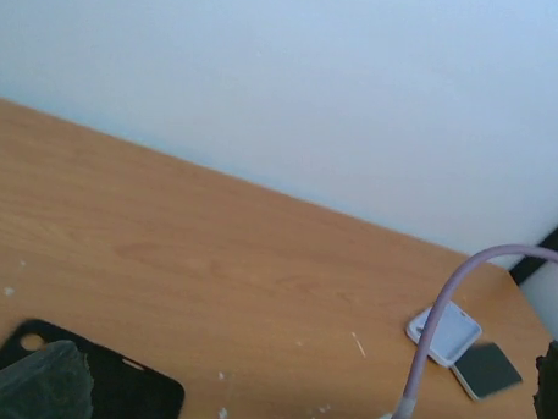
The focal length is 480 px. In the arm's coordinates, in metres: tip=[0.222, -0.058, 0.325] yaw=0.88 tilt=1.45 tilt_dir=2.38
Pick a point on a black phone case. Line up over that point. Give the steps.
Black phone case: at (137, 402)
Where the gripper would land: below the image
Offset right in the image ≈ 0.015 m
Offset up in the image ≈ 0.178 m
Image right, in the arm's axes = (cos(yaw), sin(yaw)) = (cos(0.88), sin(0.88)) = (0.637, 0.771)
Image up, in the arm's axes = (-sin(yaw), cos(yaw)) = (-0.771, 0.637)
Move = offset right × image right + offset up × image up = 0.015 × (0.637, 0.771) + 0.178 × (-0.771, 0.637) = (-0.128, 0.125) m
New position = tip + move = (0.222, -0.058) + (-0.128, 0.125) = (0.094, 0.067) m
Distance to move = √((-0.128)² + 0.125²) = 0.179 m
Lined up already (within 0.02 m)? 0.179 ≥ 0.02, so no
